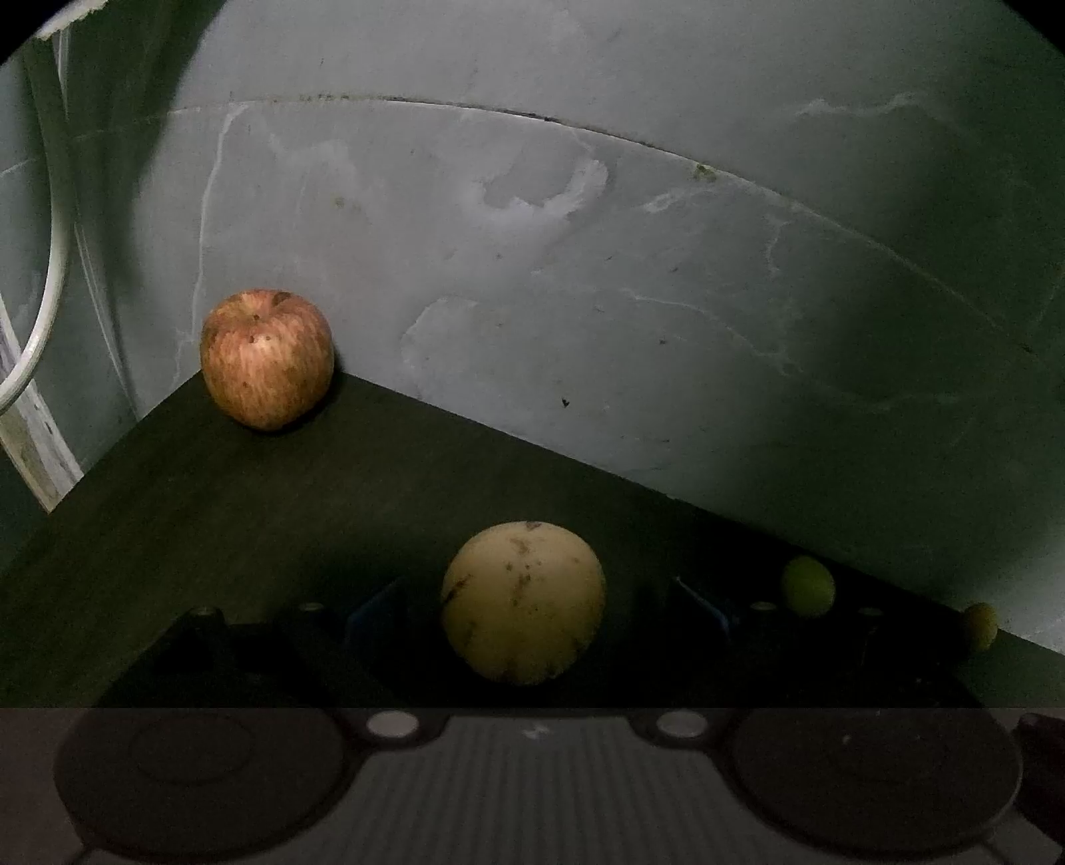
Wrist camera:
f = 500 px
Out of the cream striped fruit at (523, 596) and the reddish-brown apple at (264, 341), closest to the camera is the cream striped fruit.
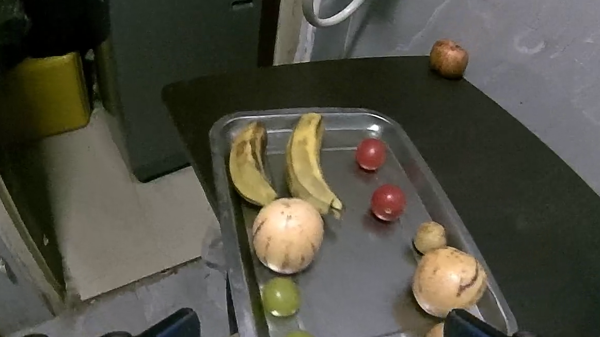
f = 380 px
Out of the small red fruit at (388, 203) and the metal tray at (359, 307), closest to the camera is the metal tray.
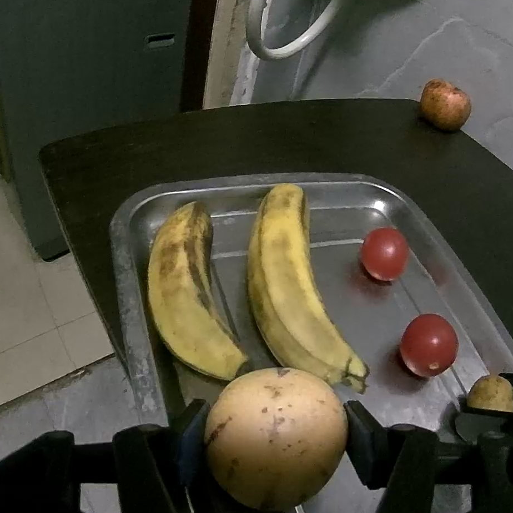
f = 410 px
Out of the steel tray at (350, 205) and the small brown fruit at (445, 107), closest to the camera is the steel tray.
